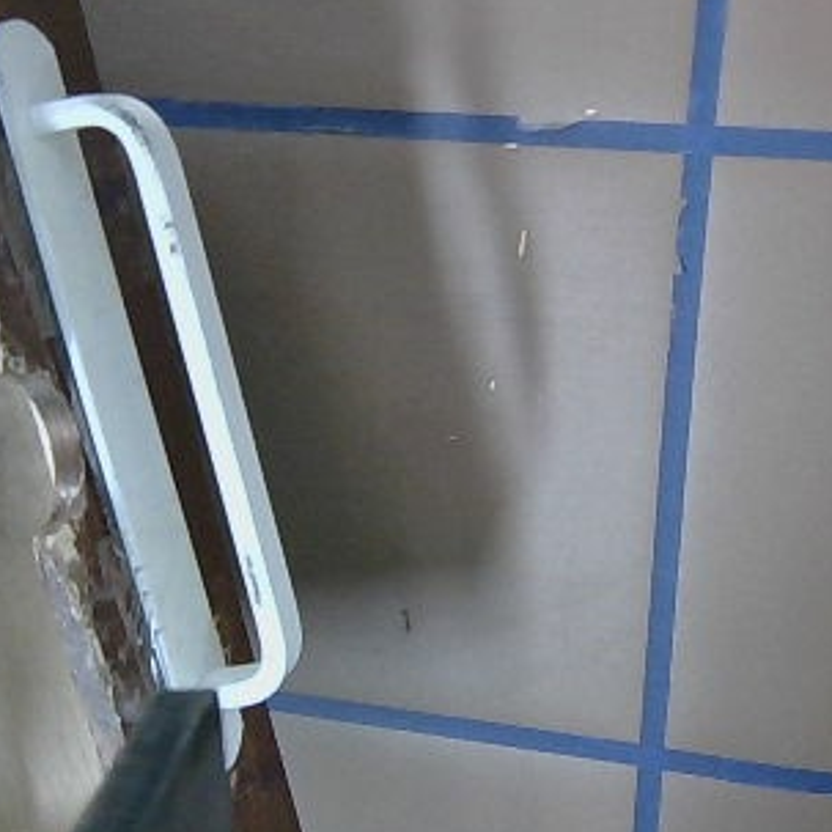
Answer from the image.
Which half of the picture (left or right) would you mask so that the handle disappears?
left
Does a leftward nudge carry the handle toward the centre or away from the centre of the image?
away from the centre
